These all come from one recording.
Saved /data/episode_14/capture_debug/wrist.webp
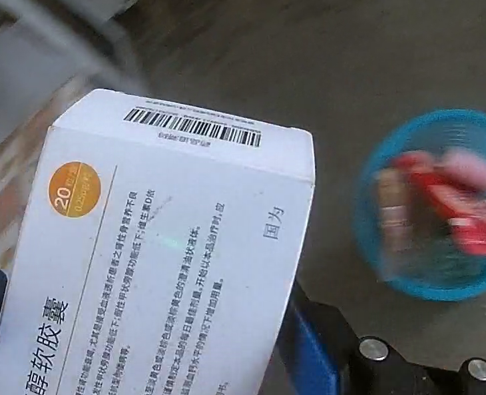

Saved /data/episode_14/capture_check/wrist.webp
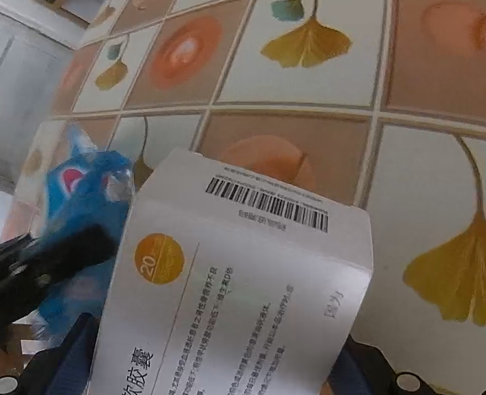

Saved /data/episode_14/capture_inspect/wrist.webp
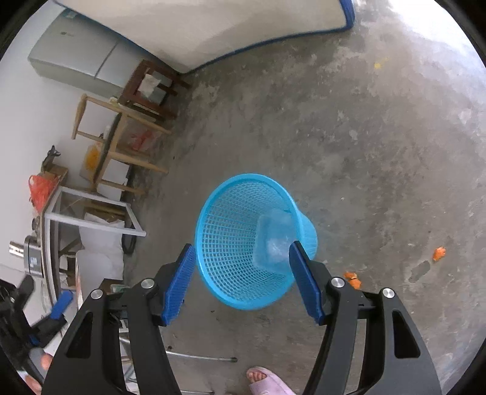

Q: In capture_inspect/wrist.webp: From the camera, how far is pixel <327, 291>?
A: That's 2.8 in.
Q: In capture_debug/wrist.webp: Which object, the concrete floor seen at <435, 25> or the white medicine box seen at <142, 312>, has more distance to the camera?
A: The concrete floor, by depth.
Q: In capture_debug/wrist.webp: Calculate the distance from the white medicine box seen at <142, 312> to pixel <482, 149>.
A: 21.7 in
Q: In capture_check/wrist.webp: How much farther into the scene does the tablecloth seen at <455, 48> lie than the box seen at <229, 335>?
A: My estimate is 1.4 in.
